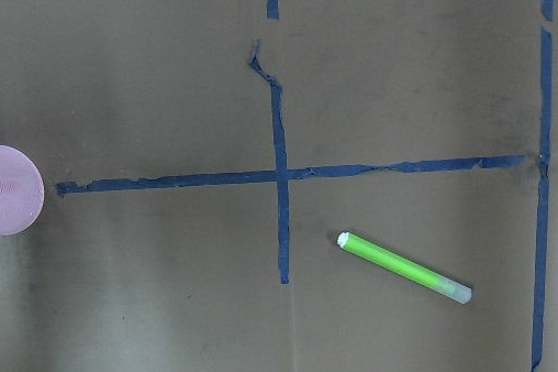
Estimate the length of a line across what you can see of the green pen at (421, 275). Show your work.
Physical span ≈ 13.5 cm
Opposite edges: (338, 237), (470, 297)
Apparent span = √((470 - 338)² + (297 - 237)²) = 145 px
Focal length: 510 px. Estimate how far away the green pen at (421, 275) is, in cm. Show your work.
Depth = focal length · physical span / apparent span = 510 · 13.5 / 145 = 47.5 cm
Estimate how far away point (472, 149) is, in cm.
46.0
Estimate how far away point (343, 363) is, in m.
0.49
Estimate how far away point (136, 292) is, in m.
0.49
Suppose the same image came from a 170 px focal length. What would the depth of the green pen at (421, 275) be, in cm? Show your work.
Depth = focal length · physical span / apparent span = 170 · 13.5 / 145 = 15.8 cm
